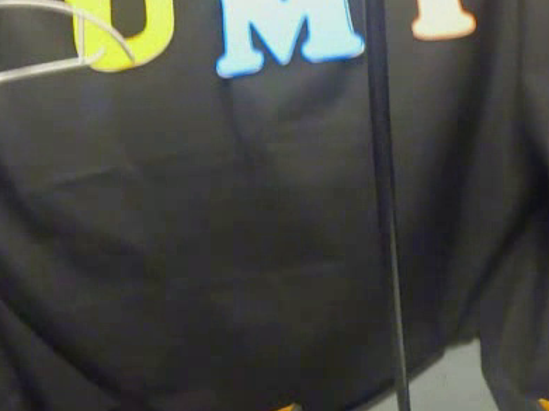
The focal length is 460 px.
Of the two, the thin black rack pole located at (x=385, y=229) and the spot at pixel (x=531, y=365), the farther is the spot at pixel (x=531, y=365).
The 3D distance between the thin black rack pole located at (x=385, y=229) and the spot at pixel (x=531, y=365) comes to 113.6 cm.
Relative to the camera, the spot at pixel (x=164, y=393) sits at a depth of 135.7 cm.
